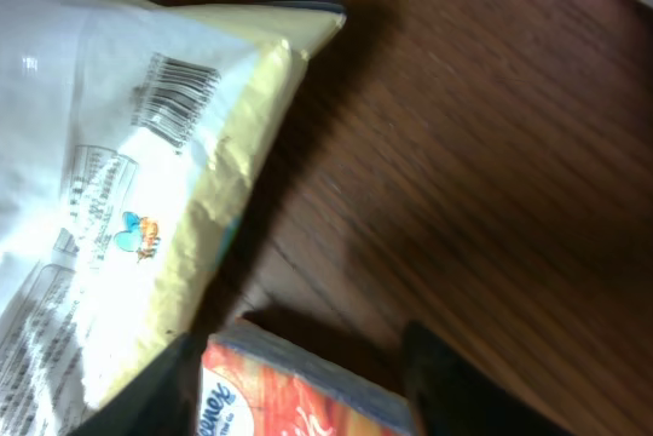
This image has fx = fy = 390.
Query: Suppose the picture is rotated 360 degrees. Which side of the gripper would the packet at (94, 108) then be on, right or left?
Result: Left
Query: With the camera turning rightward, would whatever is at the centre of the current view leave the shot later or earlier than the packet at (94, 108)?
Result: Later
